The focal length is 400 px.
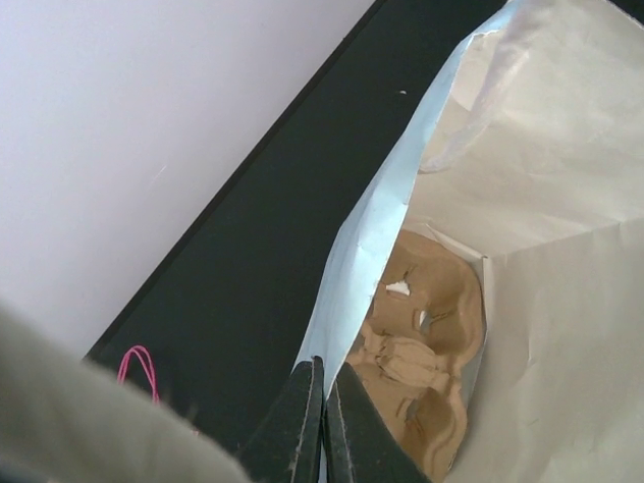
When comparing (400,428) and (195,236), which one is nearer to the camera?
(400,428)

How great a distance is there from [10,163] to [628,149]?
0.525 metres

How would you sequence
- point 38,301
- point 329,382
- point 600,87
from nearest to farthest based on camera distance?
point 329,382
point 600,87
point 38,301

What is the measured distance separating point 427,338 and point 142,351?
0.400 meters

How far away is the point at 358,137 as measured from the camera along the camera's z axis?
0.545 metres

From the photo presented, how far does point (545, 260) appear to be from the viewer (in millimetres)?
244

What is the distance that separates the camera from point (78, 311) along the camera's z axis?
0.558 m

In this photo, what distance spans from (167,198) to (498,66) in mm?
529

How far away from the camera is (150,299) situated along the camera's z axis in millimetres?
577

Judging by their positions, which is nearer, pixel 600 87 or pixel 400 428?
pixel 600 87

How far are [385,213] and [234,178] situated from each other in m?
0.553

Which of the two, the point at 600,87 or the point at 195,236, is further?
the point at 195,236

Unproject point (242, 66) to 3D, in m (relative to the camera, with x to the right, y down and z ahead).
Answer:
(-0.112, -0.245, 0.559)

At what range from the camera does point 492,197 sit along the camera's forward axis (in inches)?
8.94

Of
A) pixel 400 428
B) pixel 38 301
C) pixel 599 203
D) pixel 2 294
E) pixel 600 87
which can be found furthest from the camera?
pixel 38 301

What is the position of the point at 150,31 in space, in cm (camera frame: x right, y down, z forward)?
(-19.7, -24.1, 45.5)

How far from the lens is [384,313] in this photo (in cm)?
32.2

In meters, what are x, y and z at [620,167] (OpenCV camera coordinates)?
(0.119, -0.029, 0.158)

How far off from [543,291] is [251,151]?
49.6 cm

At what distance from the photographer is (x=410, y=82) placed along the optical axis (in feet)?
1.800

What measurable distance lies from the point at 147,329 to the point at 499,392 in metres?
0.466

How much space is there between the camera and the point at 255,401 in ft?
1.462

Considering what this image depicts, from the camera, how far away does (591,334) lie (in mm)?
214
